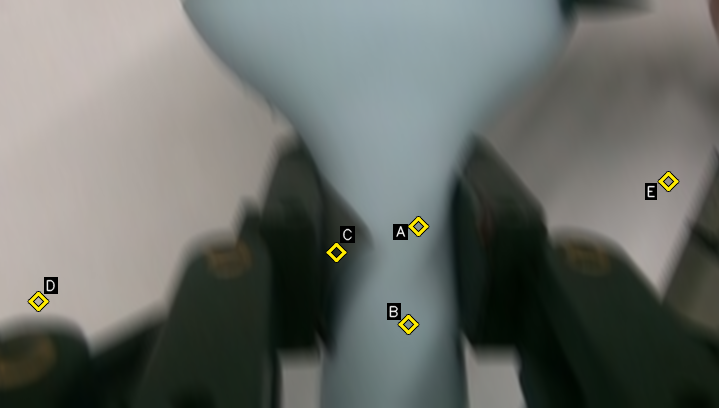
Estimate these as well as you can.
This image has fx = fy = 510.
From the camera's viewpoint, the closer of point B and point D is point B.
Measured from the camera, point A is 3.8 inches away.
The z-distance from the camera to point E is 7.2 inches.
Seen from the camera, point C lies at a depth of 3.7 inches.
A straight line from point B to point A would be 0.7 inches long.
